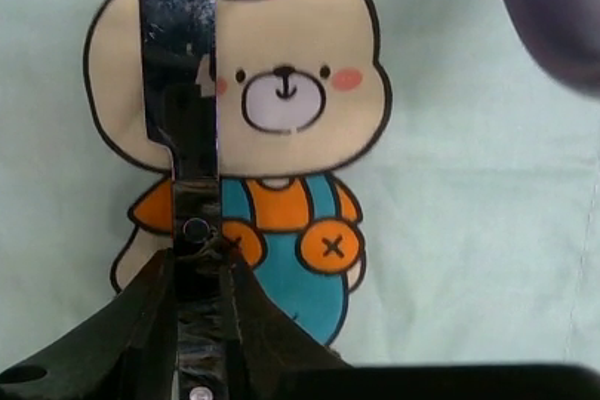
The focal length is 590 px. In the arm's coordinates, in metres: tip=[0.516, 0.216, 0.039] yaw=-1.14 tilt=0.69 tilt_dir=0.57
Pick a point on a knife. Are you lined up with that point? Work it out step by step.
Knife: at (177, 2)
Going straight down, the gripper lands at: (200, 259)
Offset right in the image ≈ -0.002 m
Offset up in the image ≈ 0.061 m
Image right, in the arm's axes = (cos(yaw), sin(yaw)) = (cos(-1.14), sin(-1.14)) = (0.418, -0.909)
Image up, in the arm's axes = (-sin(yaw), cos(yaw)) = (0.909, 0.418)
Move = offset right * image right + offset up * image up = -0.002 * (0.418, -0.909) + 0.061 * (0.909, 0.418) = (0.055, 0.027) m
New position = tip + move = (0.516, 0.216) + (0.055, 0.027) = (0.571, 0.243) m
Distance to move = sqrt(0.055^2 + 0.027^2) = 0.061 m
Lined up (within 0.02 m)? 0.061 >= 0.02, so no
